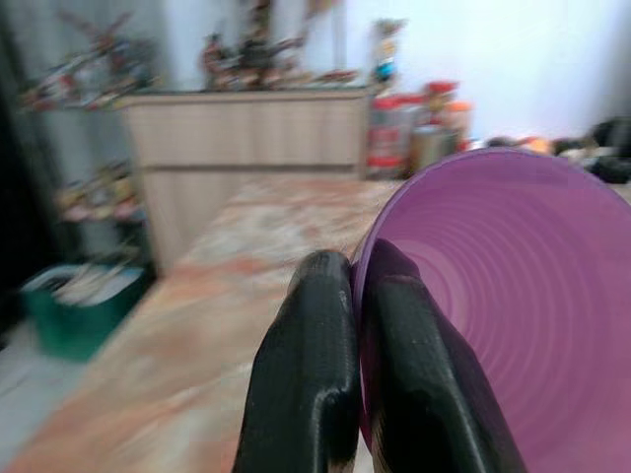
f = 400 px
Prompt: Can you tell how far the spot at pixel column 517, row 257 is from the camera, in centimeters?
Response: Looking through the camera, the spot at pixel column 517, row 257 is about 12.9 centimeters away.

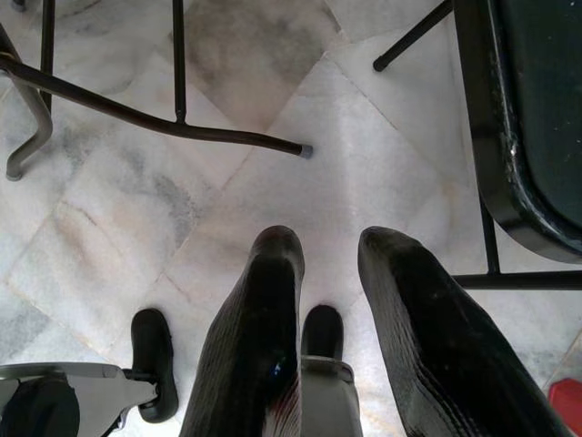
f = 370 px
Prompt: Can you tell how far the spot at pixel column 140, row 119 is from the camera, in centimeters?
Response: Looking through the camera, the spot at pixel column 140, row 119 is about 53.3 centimeters away.

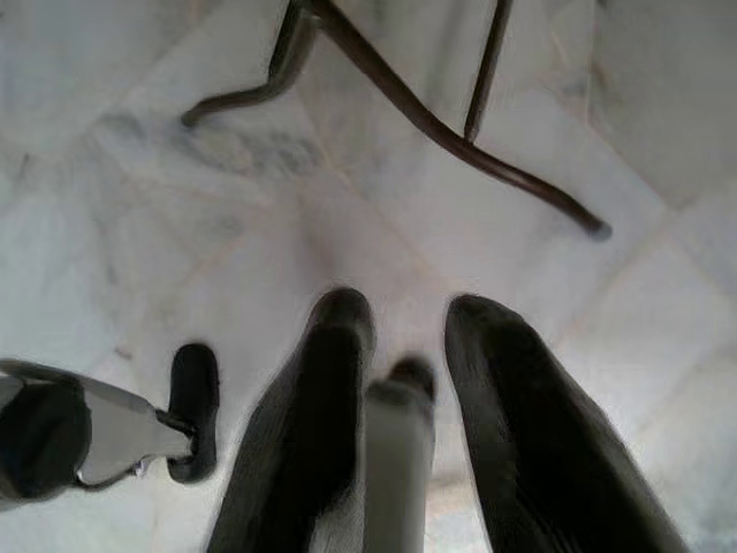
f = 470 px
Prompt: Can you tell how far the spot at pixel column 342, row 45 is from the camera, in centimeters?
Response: Looking through the camera, the spot at pixel column 342, row 45 is about 38.3 centimeters away.

